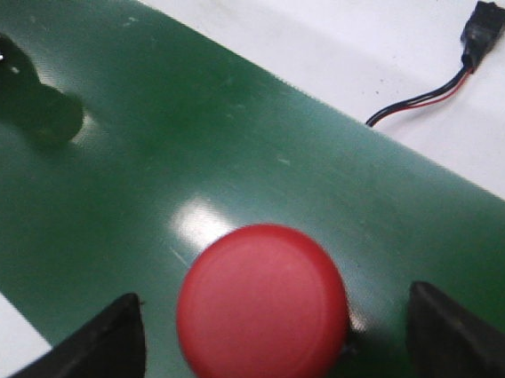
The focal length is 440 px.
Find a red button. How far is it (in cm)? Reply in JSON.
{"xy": [261, 315], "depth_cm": 9.2}
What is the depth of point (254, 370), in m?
0.089
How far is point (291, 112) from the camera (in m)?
0.190
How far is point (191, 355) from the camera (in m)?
0.093
